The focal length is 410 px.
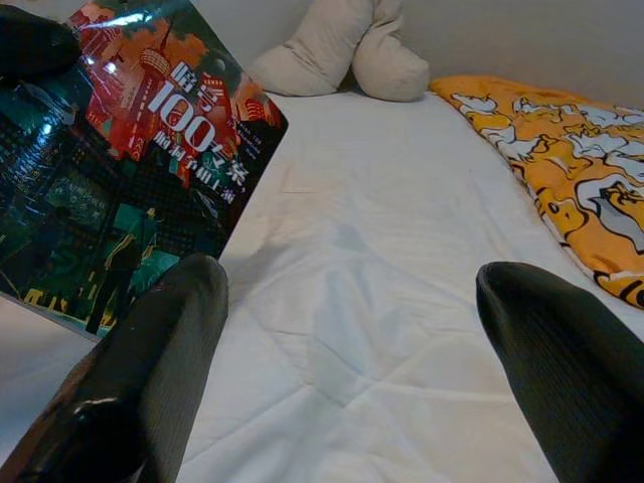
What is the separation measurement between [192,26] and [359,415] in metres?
0.268

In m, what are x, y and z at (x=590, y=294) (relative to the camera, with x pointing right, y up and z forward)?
(0.050, -0.010, 0.076)

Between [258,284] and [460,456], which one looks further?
[258,284]

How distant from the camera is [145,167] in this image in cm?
23.2

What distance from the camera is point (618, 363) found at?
0.061m

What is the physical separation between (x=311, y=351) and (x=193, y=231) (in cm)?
12.4

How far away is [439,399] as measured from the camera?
277 millimetres

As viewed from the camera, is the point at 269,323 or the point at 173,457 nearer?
the point at 173,457

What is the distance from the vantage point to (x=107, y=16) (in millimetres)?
219

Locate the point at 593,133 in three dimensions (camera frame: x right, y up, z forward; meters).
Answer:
(0.575, 0.226, 0.857)

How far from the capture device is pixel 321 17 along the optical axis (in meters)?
0.997

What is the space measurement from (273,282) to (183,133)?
172mm

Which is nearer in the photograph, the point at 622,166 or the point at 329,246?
the point at 329,246

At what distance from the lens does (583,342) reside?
0.066 m

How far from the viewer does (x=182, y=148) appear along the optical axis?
249 mm

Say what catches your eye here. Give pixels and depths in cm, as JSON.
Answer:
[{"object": "cover", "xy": [130, 152], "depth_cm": 22.6}]

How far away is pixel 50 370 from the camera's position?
0.904 ft

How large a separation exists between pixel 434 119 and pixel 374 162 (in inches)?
12.41
